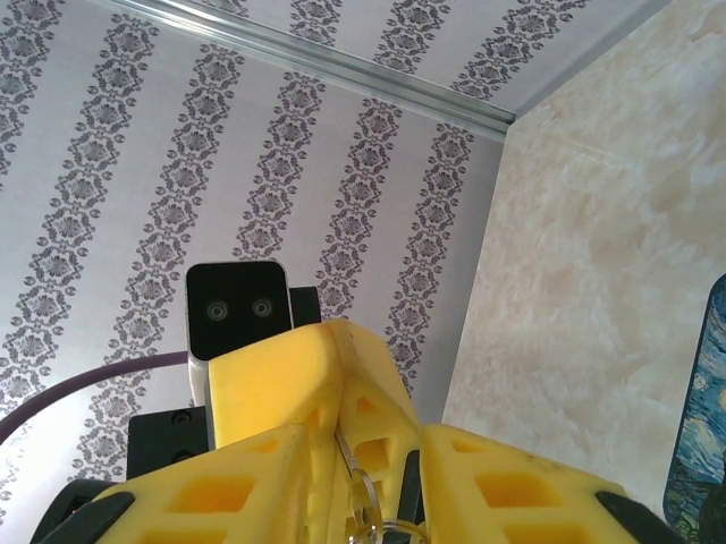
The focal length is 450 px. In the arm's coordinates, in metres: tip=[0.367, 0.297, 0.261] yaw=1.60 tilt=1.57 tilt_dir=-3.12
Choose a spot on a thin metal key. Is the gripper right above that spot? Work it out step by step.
Thin metal key: at (346, 448)
Going straight down, the gripper lands at: (366, 445)
Gap right in the image: about -0.007 m
Gap up in the image: about 0.005 m
Image right, in the arm's axes = (cos(yaw), sin(yaw)) = (cos(1.60), sin(1.60)) = (-0.029, 1.000)
Image up, in the arm's axes = (-sin(yaw), cos(yaw)) = (-1.000, -0.029)
Move = gap right * image right + gap up * image up = -0.007 * (-0.029, 1.000) + 0.005 * (-1.000, -0.029) = (-0.005, -0.007) m
New position = tip + move = (0.367, 0.297) + (-0.005, -0.007) = (0.362, 0.290) m
Length of the move = sqrt((-0.005)^2 + (-0.007)^2) = 0.009 m
Lined up (within 0.02 m)? 0.009 < 0.02, so yes
